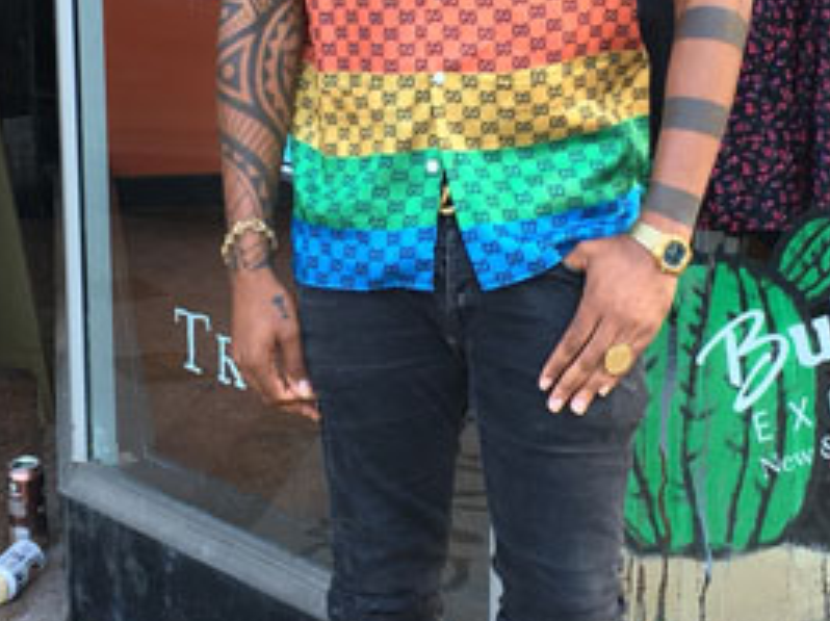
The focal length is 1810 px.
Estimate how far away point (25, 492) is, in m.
3.699
